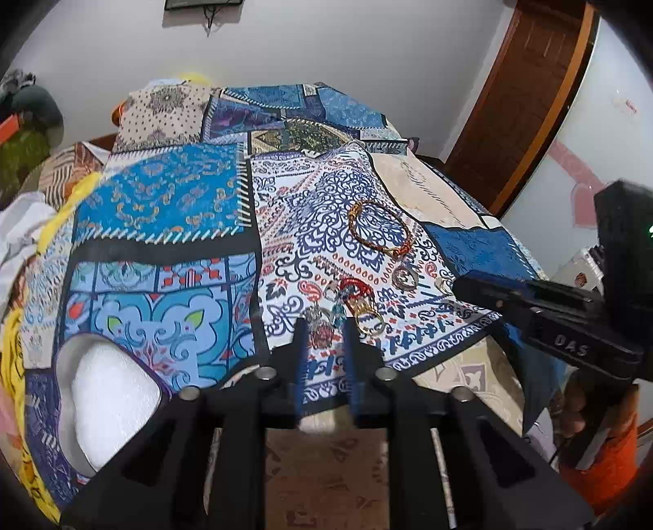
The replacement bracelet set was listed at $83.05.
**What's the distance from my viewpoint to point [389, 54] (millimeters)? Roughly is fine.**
1165

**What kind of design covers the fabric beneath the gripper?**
The fabric has a patchwork design with ornate floral and paisley motifs.

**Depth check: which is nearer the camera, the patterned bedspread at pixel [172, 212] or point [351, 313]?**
point [351, 313]

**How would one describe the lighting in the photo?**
Fairly bright and even indoor lighting

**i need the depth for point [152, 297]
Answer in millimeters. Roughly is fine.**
169

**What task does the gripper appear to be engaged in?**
It appears to be reaching towards a small pile of bracelets and other jewellery to pick something up.

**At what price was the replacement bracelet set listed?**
$83.05

